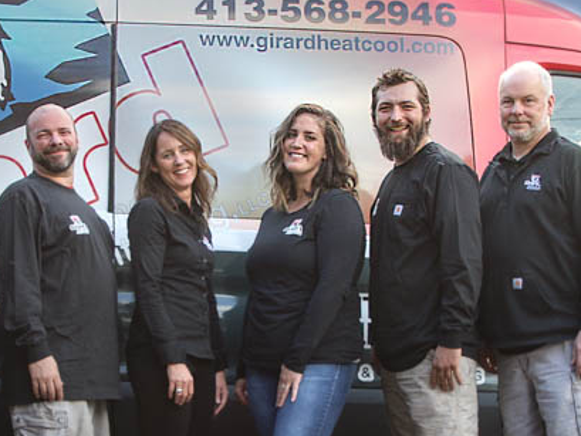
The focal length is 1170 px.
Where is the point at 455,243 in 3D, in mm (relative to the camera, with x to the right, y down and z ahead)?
(583, 92, 4200)

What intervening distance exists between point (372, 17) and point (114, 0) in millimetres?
1083

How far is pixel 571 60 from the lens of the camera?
16.9 feet

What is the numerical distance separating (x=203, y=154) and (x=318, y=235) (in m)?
0.72

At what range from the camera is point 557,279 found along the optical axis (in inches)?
171

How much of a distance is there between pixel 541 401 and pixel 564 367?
0.50 feet

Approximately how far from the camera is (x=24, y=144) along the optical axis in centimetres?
474

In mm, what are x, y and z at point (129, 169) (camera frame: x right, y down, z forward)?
(-652, -196, 4745)

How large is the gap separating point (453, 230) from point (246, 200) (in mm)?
959

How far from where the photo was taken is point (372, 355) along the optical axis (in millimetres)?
4632

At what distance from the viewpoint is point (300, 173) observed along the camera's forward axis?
437cm

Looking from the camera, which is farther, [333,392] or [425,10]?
[425,10]

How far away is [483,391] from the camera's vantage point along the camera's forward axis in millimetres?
4900

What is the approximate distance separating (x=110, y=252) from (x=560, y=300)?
1.66 metres

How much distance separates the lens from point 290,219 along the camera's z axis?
14.2 ft

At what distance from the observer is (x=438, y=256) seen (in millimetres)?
4300

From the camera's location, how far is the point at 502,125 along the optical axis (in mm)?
4734

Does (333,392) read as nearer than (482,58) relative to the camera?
Yes

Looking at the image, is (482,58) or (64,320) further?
(482,58)

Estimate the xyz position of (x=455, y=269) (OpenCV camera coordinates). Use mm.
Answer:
(584, 183, 4199)

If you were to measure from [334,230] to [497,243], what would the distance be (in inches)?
25.7
